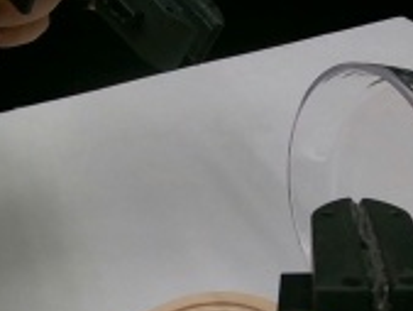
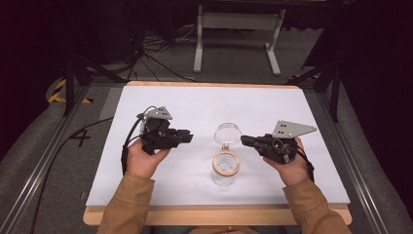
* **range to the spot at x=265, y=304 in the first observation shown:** 184 millimetres.
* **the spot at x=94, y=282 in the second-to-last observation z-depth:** 333 millimetres.
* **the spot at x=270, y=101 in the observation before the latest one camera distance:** 487 millimetres.
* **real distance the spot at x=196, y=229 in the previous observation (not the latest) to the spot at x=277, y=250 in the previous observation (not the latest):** 59 millimetres.
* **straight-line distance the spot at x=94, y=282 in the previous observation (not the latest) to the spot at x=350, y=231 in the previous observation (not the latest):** 264 millimetres.
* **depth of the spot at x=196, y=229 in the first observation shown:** 361 millimetres.
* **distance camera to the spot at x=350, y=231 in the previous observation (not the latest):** 94 millimetres.
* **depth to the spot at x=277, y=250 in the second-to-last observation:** 334 millimetres.
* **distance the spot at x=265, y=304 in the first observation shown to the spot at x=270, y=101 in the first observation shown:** 322 millimetres.
